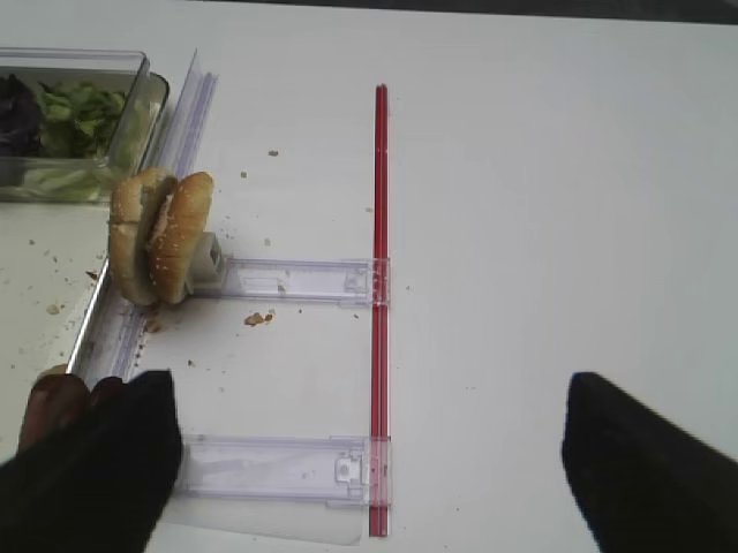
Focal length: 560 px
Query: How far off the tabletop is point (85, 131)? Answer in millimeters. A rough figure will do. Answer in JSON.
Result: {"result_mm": 25}
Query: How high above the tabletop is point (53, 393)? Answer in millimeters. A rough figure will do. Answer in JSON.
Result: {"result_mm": 68}
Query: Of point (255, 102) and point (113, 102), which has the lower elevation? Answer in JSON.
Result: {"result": "point (255, 102)"}
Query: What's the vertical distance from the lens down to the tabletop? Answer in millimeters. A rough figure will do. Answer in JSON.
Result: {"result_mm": 336}
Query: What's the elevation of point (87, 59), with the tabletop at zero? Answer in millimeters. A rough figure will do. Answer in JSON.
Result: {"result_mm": 42}
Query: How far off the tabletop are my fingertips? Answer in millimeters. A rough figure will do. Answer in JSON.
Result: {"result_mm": 221}
